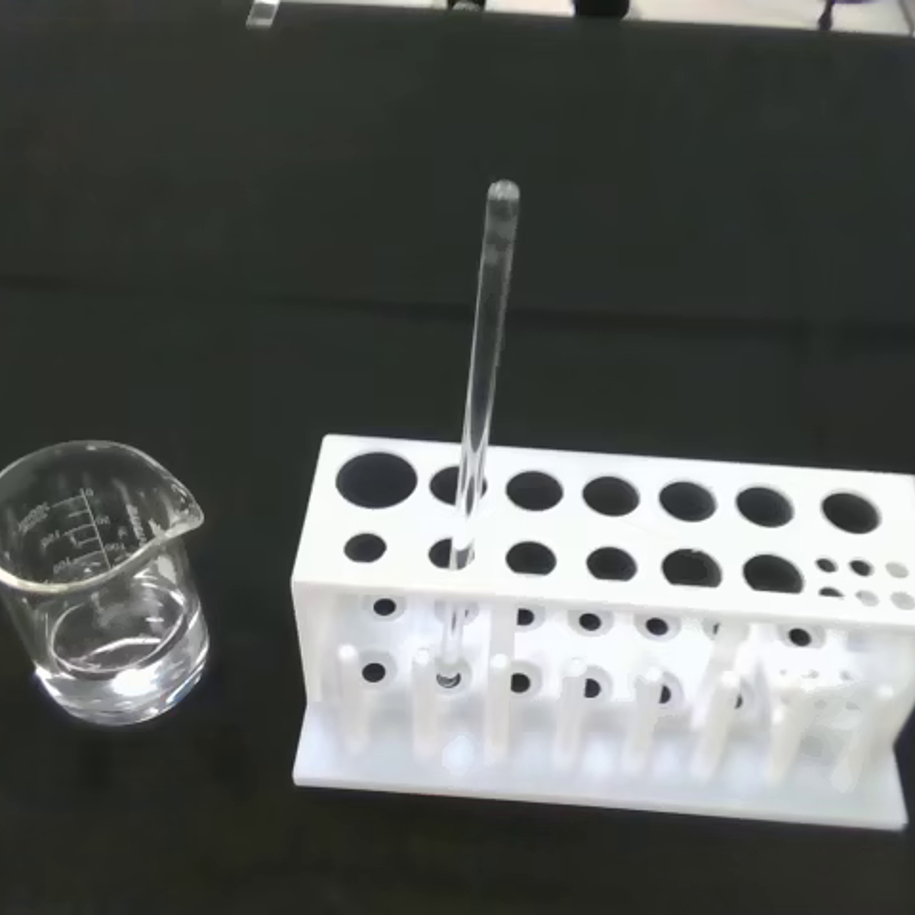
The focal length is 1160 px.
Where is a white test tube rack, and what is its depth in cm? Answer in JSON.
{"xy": [612, 630], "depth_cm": 49.0}
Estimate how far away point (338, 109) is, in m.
0.765
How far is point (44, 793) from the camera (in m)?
0.438
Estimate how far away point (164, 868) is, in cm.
42.0
